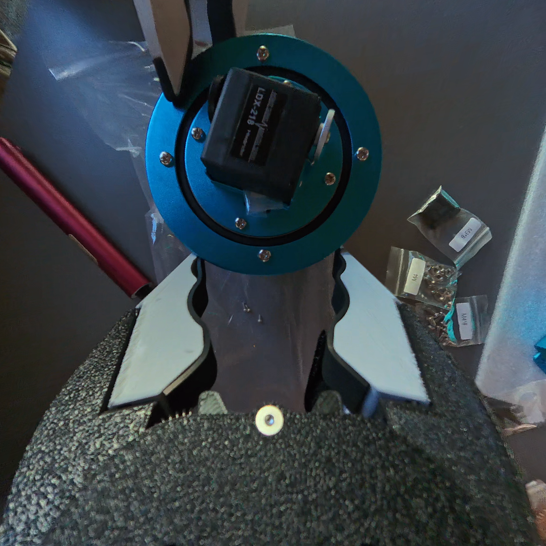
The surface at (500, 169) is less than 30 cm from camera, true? yep
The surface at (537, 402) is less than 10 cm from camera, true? nope
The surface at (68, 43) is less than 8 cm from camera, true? nope
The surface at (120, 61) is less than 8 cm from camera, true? nope
